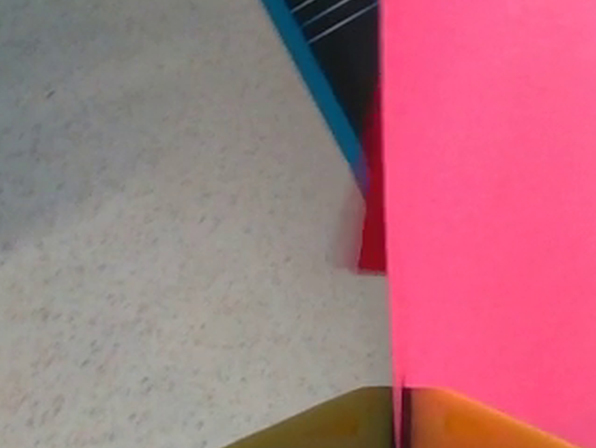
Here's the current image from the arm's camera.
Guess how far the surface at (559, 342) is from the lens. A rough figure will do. 135 millimetres
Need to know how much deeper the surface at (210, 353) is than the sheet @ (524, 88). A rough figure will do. 336 millimetres
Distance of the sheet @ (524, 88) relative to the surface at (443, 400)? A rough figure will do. 59 millimetres
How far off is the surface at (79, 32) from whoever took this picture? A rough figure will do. 467 millimetres
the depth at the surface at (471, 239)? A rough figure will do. 120 millimetres
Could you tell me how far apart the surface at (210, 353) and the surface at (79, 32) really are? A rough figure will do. 216 millimetres
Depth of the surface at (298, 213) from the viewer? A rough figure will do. 600 millimetres
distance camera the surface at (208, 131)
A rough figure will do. 540 millimetres
